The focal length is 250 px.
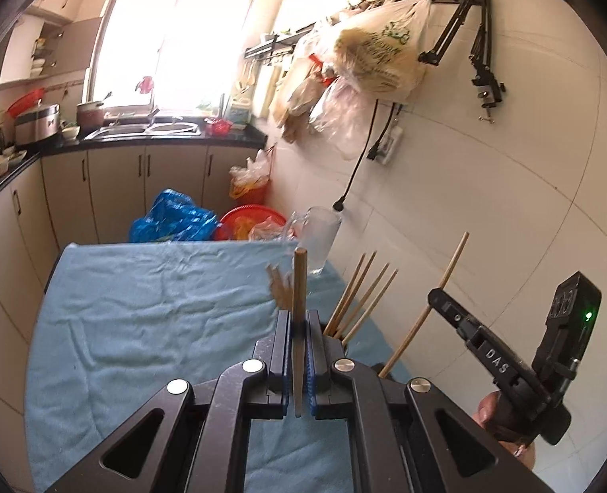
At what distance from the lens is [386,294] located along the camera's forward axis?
2.119ft

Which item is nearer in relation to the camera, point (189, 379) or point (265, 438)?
point (265, 438)

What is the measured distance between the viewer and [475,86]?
0.349 metres

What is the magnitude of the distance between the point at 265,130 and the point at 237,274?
1.140 metres

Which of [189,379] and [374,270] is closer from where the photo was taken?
[189,379]

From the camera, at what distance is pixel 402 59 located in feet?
1.328

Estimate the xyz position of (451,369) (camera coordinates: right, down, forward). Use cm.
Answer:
(35.4, 28.7, 44.9)

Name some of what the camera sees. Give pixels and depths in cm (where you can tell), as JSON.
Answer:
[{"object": "blue towel", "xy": [149, 315], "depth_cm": 35.9}, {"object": "sink", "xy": [141, 131]}, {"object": "clear glass mug", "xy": [321, 238]}, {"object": "blue bag", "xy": [174, 218], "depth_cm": 79.9}, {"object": "red basin", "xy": [249, 220], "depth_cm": 100.0}, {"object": "white tiled wall", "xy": [480, 196], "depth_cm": 40.4}]

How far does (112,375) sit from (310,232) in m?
0.480

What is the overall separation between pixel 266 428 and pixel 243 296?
26.4cm

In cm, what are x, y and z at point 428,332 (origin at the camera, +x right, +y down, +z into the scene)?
(31.0, 21.0, 51.8)

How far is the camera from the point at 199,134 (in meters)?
1.221

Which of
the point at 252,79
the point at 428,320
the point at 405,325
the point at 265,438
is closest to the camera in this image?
the point at 265,438

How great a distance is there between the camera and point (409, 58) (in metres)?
0.401

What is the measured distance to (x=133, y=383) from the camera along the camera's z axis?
0.252 m

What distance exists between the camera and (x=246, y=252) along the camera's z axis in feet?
1.938

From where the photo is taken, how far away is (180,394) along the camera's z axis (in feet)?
0.191

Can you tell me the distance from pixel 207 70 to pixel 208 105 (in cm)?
29.3
